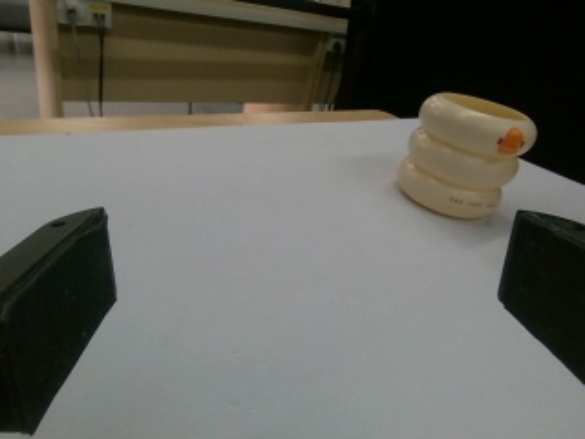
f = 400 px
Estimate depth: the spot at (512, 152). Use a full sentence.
The z-distance from the camera to the spot at (512, 152) is 35.2 centimeters.
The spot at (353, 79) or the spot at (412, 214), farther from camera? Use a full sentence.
Comparing the spot at (412, 214) and the spot at (353, 79), the more distant object is the spot at (353, 79).
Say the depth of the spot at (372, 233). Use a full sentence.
As far as I can tell, the spot at (372, 233) is 33.9 centimeters from the camera.
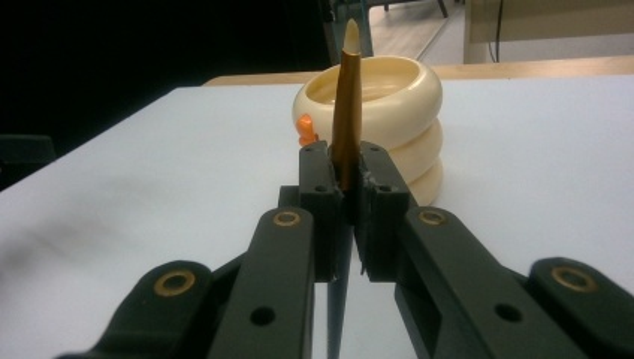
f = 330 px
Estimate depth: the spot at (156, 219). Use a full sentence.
The z-distance from the camera to the spot at (156, 219) is 32.2 centimeters.
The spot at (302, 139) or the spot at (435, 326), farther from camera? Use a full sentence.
Comparing the spot at (435, 326) and the spot at (302, 139), the more distant object is the spot at (302, 139).
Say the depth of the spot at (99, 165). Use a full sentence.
As far as I can tell, the spot at (99, 165) is 46.2 centimeters from the camera.
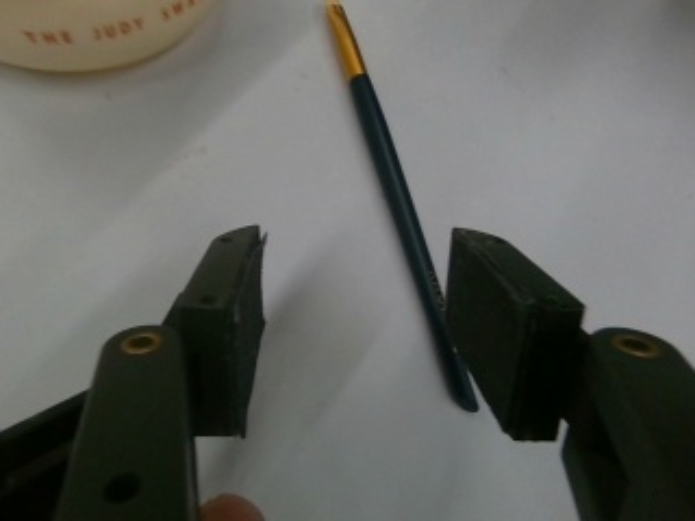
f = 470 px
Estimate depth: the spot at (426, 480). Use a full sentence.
The z-distance from the camera to the spot at (426, 480) is 11.9 centimeters.
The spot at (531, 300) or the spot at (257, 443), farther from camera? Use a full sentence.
Comparing the spot at (257, 443) and the spot at (531, 300), the more distant object is the spot at (257, 443).
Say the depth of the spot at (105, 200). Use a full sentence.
As far as I can tell, the spot at (105, 200) is 13.2 centimeters from the camera.
